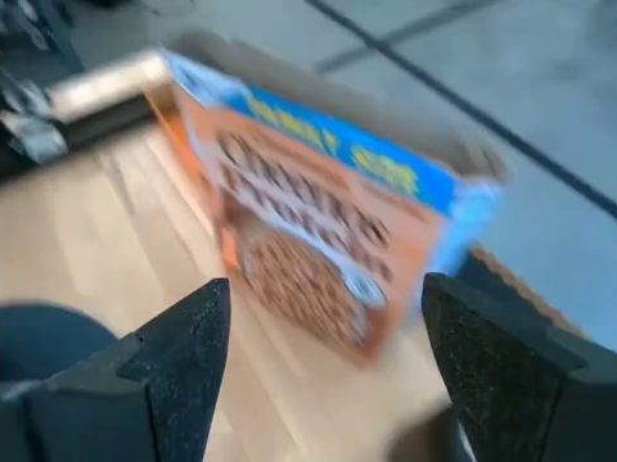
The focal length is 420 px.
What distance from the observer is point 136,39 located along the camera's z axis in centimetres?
230.2

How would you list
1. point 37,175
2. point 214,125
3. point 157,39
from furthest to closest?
point 157,39 → point 37,175 → point 214,125

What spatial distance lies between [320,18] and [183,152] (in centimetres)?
213.2

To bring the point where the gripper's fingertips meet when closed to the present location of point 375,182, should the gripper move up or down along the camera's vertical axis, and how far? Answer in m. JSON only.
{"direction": "up", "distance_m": 0.046}

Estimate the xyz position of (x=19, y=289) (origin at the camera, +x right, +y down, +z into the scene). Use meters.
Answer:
(-0.367, 0.074, 0.503)

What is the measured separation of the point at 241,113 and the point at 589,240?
164.7 cm

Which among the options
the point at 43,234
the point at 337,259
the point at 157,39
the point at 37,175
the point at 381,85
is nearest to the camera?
the point at 337,259

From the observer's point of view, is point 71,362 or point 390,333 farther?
point 71,362

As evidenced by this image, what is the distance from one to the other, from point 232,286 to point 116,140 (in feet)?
1.129

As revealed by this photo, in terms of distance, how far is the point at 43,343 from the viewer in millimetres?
460

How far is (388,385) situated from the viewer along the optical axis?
0.443 meters

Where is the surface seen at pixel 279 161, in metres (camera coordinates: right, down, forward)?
(-0.020, -0.048, 0.287)

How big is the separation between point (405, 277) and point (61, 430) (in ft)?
0.925

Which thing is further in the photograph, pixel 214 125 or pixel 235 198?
pixel 235 198

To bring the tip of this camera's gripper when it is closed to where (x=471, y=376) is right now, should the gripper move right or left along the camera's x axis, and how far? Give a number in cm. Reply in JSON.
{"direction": "right", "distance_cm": 2.9}

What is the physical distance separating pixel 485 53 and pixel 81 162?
7.132 ft

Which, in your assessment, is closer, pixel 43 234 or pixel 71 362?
pixel 71 362

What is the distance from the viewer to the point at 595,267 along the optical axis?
1480 mm

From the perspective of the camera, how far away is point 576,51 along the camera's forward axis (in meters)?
2.201

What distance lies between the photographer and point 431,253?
0.862 ft

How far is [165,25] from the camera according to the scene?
239.1cm

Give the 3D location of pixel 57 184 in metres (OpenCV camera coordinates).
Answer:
(-0.382, -0.071, 0.606)

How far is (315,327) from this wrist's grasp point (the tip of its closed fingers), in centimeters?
35.2

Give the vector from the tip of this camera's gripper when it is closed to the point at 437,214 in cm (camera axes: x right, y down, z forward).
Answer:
(6.7, -2.7, 12.2)

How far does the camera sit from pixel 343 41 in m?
2.269

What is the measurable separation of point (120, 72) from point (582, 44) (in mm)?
2406

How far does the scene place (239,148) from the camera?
1.000ft
